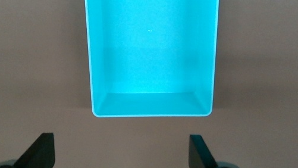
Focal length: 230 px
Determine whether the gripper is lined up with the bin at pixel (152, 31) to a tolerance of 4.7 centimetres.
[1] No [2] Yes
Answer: [1]
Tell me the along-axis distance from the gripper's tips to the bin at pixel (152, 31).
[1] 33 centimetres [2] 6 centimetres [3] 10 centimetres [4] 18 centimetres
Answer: [1]
